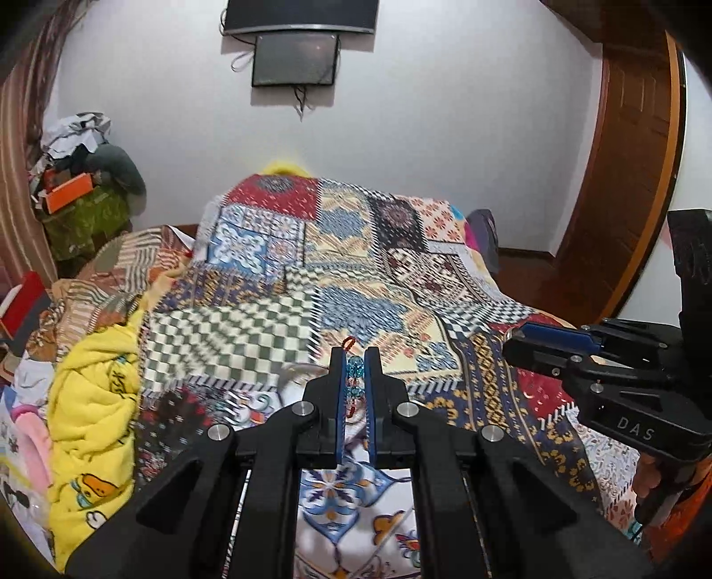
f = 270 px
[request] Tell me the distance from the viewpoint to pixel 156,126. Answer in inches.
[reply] Around 38.9 inches
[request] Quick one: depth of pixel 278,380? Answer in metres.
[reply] Around 0.276 metres
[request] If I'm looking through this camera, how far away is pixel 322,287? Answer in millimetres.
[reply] Around 394 millimetres
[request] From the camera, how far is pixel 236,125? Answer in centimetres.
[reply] Around 112.2 centimetres
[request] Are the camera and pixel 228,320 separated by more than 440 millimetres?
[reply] No
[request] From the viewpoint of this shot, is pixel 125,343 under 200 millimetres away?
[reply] No
